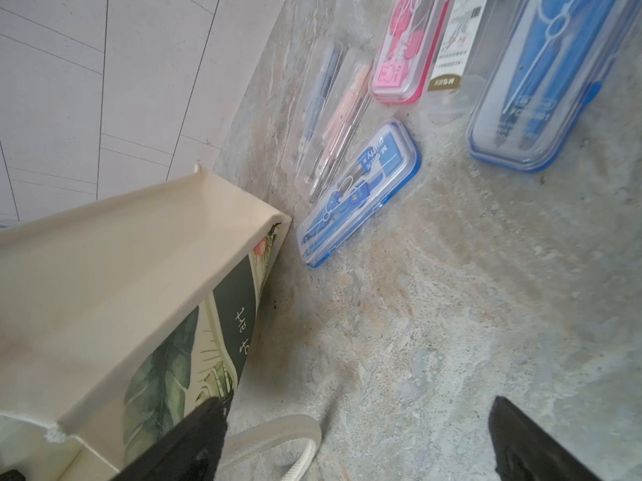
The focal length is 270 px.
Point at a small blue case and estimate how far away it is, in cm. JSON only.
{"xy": [358, 191], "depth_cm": 23.4}
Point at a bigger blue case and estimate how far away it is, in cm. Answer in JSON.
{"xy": [541, 83], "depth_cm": 13.7}
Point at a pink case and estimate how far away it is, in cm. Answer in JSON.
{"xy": [400, 54], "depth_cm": 20.6}
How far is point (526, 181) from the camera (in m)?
0.152
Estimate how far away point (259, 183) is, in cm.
42.2
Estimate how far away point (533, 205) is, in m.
0.150
